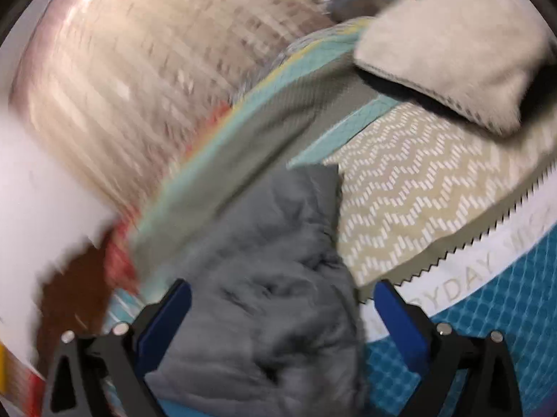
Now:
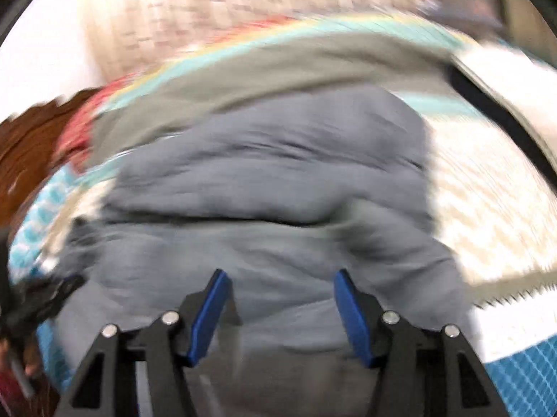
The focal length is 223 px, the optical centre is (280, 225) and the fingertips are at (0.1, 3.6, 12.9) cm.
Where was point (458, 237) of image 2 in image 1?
[362, 248]
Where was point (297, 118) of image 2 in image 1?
[246, 220]
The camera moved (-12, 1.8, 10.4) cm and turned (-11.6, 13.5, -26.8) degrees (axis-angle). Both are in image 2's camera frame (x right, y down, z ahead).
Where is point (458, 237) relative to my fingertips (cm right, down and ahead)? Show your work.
Match in image 1: (362, 248)
Lens distortion: too large to triangulate
Depth ≈ 14.4 cm
Right of the camera ≈ 15.1 cm
Down from the camera ≈ 1.0 cm
From the fingertips = (right, down, depth) - fingertips = (15.1, 1.0, 14.4) - (0.1, 3.6, 12.9) = (15.0, -2.6, 1.5) cm
Between the fingers? no
